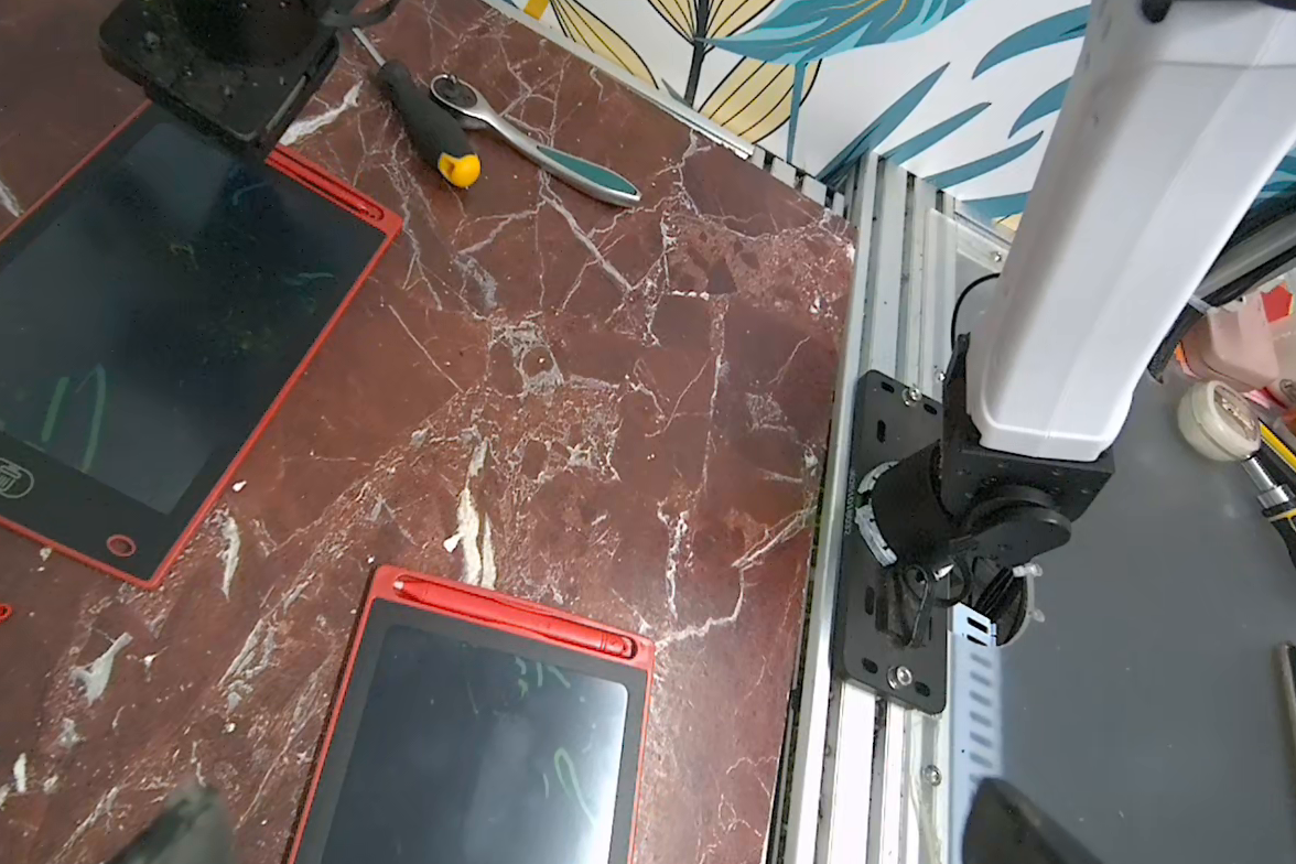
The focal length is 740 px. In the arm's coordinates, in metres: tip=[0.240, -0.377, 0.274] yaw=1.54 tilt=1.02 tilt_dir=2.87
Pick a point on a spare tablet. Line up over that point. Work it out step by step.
Spare tablet: pixel (513, 611)
Spot straight below the gripper: (372, 829)
Gap right in the image ≈ 0.054 m
Gap up in the image ≈ 0.087 m
Image right, in the arm's axes = (cos(yaw), sin(yaw)) = (cos(1.54), sin(1.54)) = (0.031, 1.000)
Image up, in the arm's axes = (-sin(yaw), cos(yaw)) = (-1.000, 0.031)
Move = gap right × image right + gap up × image up = 0.054 × (0.031, 1.000) + 0.087 × (-1.000, 0.031) = (-0.085, 0.057) m
Goal = tip + move = (0.240, -0.377) + (-0.085, 0.057) = (0.155, -0.320) m
Distance to move = √((-0.085)² + 0.057²) = 0.102 m
Lined up before moving (within 0.02 m)? 0.102 ≥ 0.02, so no
